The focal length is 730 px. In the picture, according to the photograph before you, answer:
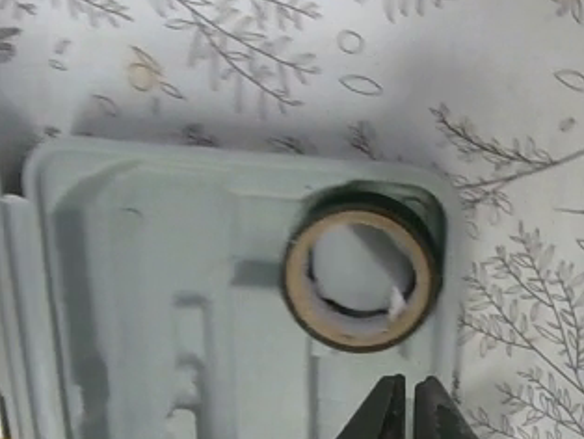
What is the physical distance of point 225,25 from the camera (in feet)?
0.689

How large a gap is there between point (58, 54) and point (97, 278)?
6.6 centimetres

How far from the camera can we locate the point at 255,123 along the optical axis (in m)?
0.214

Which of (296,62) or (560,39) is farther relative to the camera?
(296,62)

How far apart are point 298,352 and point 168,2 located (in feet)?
0.338

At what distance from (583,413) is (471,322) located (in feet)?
0.146

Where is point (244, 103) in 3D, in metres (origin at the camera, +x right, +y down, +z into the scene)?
(-0.012, -0.032, 0.214)

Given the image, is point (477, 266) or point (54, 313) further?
point (54, 313)

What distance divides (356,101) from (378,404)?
10.5 centimetres

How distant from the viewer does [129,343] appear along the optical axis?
0.240 m

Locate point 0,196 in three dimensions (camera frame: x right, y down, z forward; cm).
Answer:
(-8.0, -0.6, 22.0)

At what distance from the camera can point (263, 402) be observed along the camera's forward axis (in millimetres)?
217

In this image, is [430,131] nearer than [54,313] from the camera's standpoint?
Yes

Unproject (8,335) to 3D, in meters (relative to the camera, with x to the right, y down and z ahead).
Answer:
(-0.084, 0.036, 0.232)

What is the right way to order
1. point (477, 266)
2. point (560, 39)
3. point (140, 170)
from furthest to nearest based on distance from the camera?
point (140, 170) → point (477, 266) → point (560, 39)

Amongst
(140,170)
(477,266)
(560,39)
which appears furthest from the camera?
(140,170)

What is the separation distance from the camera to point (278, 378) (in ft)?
0.702

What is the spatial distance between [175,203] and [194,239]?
0.038 ft

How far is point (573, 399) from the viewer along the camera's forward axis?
20.4 centimetres

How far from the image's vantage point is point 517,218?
0.197m

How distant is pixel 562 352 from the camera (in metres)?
0.202

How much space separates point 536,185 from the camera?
0.193 metres

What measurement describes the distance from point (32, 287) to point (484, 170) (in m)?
0.136
